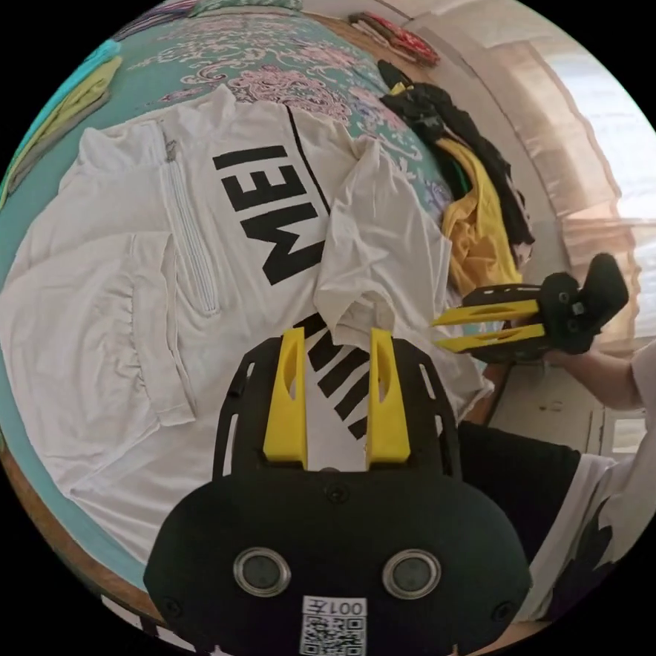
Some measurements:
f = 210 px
farther from camera: pixel (352, 229) or pixel (204, 380)?
=> My answer is pixel (352, 229).
How much further away from here is pixel (378, 211) than pixel (278, 305)? (Unit: centimetres)
=> Estimated 6.9 cm.
Depth difference? pixel (429, 196) vs. pixel (471, 401). (Unit: centimetres)
=> 5.7 cm.
